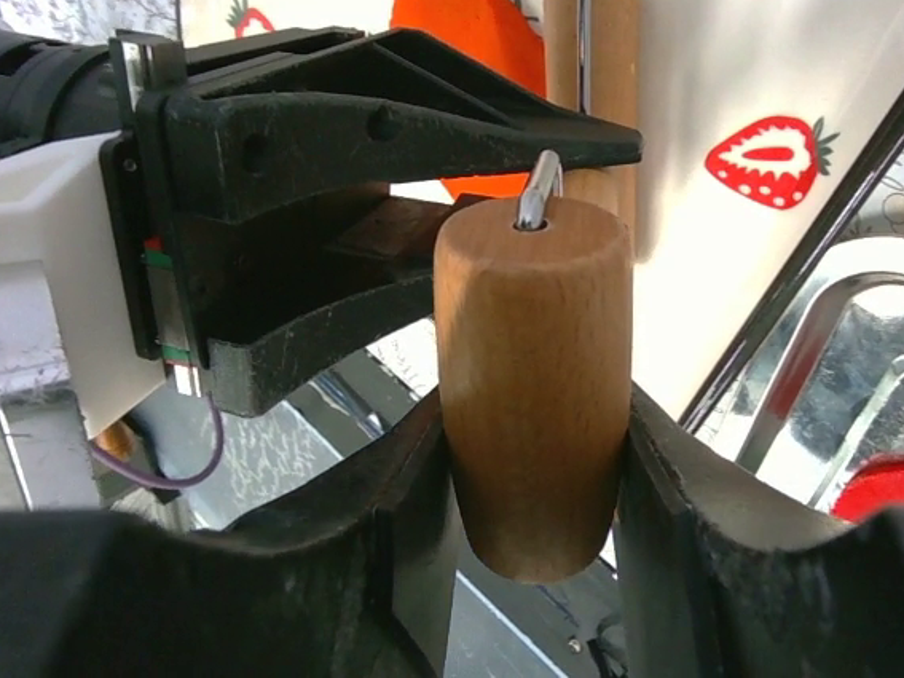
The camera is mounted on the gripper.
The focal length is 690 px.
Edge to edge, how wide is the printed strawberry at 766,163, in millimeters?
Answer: roughly 31 mm
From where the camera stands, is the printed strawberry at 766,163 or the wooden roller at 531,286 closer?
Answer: the wooden roller
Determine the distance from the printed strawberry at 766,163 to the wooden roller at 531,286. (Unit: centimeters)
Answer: roughly 15.8 cm
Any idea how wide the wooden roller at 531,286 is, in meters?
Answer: roughly 0.029 m
